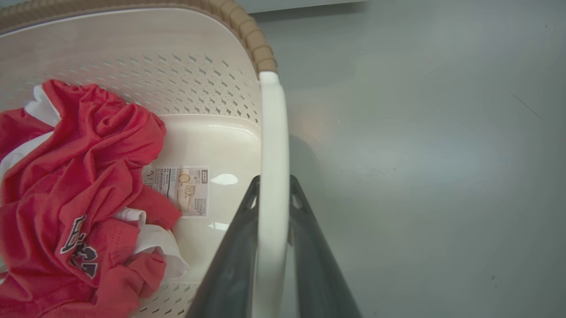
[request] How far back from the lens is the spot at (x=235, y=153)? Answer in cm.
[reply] 24.3 cm
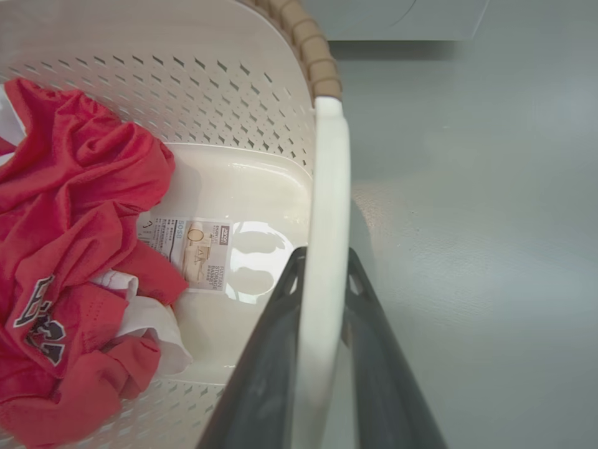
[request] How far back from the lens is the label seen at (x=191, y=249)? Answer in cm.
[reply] 23.7 cm
